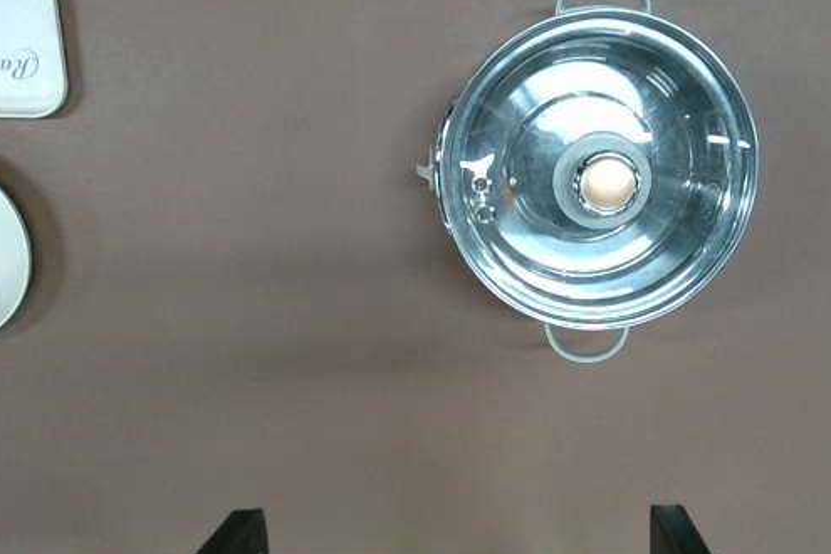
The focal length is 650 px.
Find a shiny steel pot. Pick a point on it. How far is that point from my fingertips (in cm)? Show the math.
Where the fingertips would meet: pixel (460, 517), depth ≈ 16.4 cm
Shiny steel pot: pixel (590, 170), depth ≈ 44.5 cm
Ahead = object depth − fingertip depth = 44.5 − 16.4 = 28.1 cm
Right of the fingertips ≈ 7.0 cm
Down from the fingertips ≈ -13.6 cm
Straight-line distance = √(ahead² + right² + down²) = √(28.1² + 7.0² + (-13.6)²) = 32.0 cm
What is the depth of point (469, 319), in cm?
65.8
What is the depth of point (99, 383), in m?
0.681
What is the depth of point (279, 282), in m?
0.652
